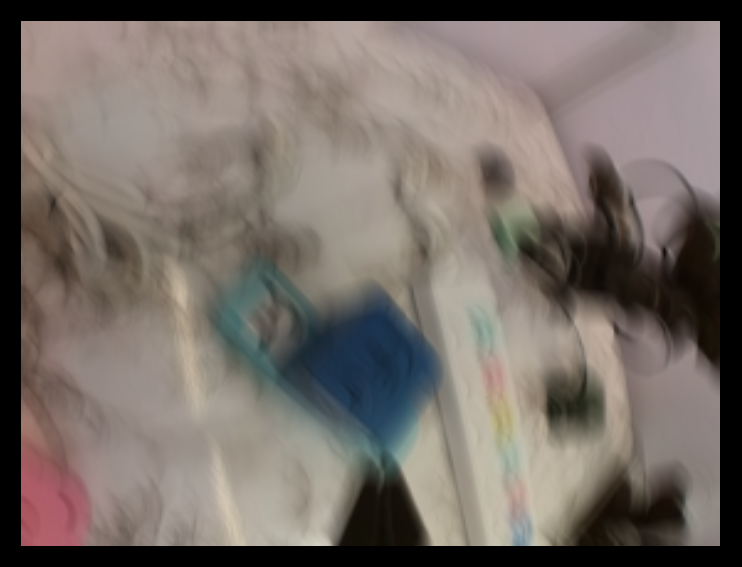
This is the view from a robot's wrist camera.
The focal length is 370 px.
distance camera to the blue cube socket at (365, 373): 7 inches
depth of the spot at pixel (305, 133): 12 inches
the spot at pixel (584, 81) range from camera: 23 inches
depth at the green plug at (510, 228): 13 inches
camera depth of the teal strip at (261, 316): 8 inches
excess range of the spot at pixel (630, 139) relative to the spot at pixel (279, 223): 11 inches
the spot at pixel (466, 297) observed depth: 13 inches
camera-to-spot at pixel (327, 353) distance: 7 inches
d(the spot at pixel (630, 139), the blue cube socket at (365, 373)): 27 inches
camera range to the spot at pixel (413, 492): 11 inches
